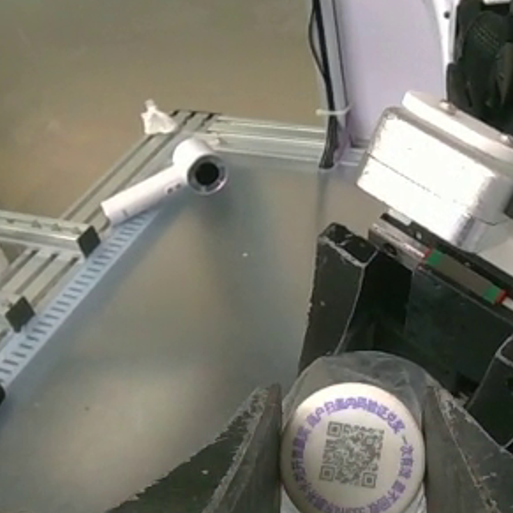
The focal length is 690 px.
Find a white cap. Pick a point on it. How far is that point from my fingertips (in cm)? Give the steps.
Where the fingertips would meet: pixel (356, 400), depth ≈ 14.9 cm
White cap: pixel (351, 450), depth ≈ 12.8 cm
Ahead = object depth - fingertip depth = 12.8 - 14.9 = -2.1 cm
Right of the fingertips ≈ -0.1 cm
Down from the fingertips ≈ 0.7 cm
Total distance = √(ahead² + right² + down²) = √((-2.1)² + (-0.1)² + 0.7²) = 2.2 cm
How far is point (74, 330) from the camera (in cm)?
70.4
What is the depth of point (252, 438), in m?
0.112
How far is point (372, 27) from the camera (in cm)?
79.9
